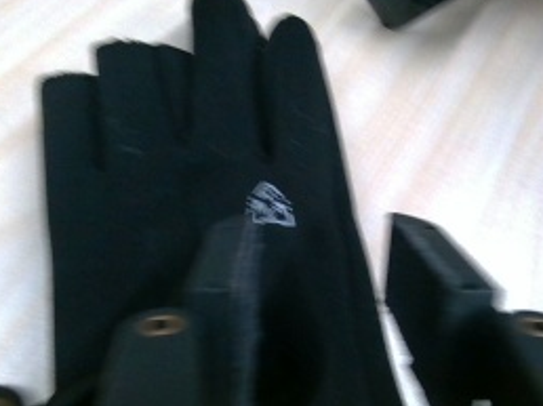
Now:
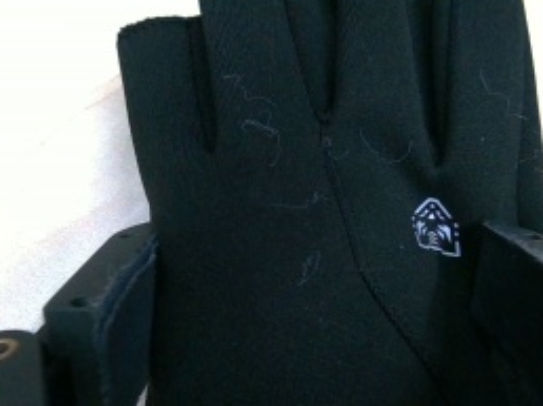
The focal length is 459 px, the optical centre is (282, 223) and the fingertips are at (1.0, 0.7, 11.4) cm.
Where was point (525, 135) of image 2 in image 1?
[329, 144]
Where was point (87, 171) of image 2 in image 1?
out of view
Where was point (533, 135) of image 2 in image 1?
[334, 144]
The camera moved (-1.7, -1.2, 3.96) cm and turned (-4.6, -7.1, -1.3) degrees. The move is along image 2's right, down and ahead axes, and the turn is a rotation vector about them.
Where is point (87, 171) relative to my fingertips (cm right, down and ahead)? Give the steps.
Match in image 1: out of view, so can't triangulate
Estimated depth ≈ 11.9 cm
Right of the camera = (x - centre x) * depth / focal length = (87 - 282) * 11.9 / 459 = -5.1 cm
Down from the camera = (y - centre y) * depth / focal length = (171 - 223) * 11.9 / 459 = -1.3 cm
From the fingertips = (right, down, depth) - fingertips = (-5.1, -1.3, 11.9) - (1.0, 0.7, 11.4) = (-6.1, -2.0, 0.5) cm
Would closing now pinch that exact spot? no
